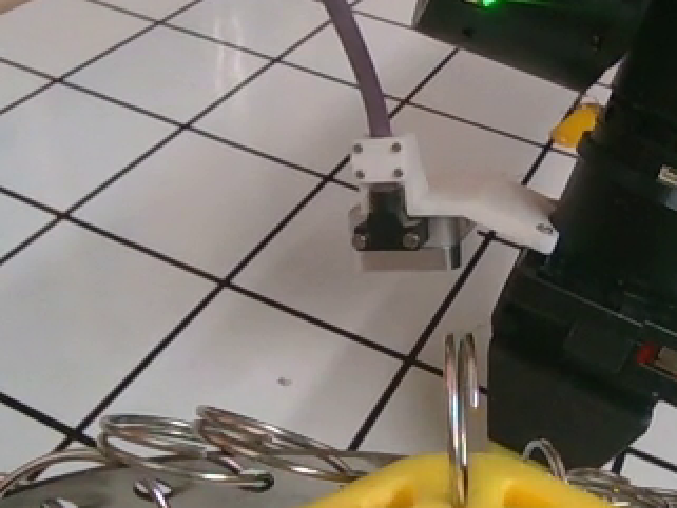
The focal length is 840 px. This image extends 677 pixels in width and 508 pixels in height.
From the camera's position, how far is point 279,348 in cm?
38.5

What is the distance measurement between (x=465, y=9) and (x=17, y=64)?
0.416 m

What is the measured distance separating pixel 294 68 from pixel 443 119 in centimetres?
11.5

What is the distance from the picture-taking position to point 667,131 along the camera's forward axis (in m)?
0.247

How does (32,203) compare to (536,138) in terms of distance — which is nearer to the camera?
(32,203)

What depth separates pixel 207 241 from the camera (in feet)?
1.440

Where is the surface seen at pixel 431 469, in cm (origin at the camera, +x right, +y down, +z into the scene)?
(1.0, 2.2, 8.7)

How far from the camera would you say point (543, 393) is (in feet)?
0.924

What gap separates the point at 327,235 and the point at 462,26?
0.215 metres

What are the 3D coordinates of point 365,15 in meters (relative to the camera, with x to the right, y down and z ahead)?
(0.021, -0.185, 0.639)

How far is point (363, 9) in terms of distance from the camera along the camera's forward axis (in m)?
0.649

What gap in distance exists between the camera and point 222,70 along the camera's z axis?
57.0cm

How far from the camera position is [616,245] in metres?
0.260

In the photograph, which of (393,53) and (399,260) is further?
(393,53)

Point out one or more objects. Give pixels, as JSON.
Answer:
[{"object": "keyring", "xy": [458, 401]}]

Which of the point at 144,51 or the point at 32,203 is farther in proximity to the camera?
the point at 144,51

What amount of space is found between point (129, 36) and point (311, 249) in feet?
0.854

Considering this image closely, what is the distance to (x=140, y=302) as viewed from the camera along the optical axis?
406 millimetres
